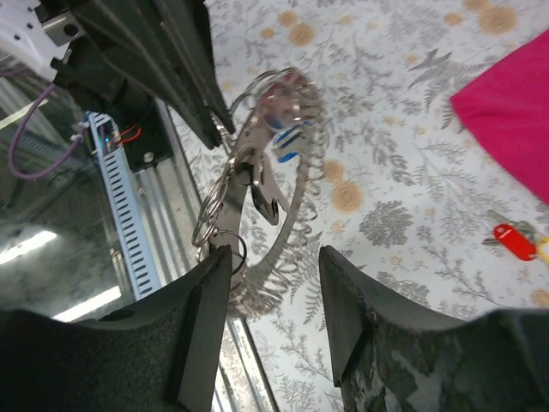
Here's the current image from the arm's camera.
1. which way from the pink cloth near (502, 106) is the gripper in the image, left or right?
Left.
2. which way to slide the red tag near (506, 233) so it lines up with the gripper, left or right in the photo?
Left.
3. On the screen, which way vertically is the red tag from the pink cloth near (502, 106)? Up or down?
Down.
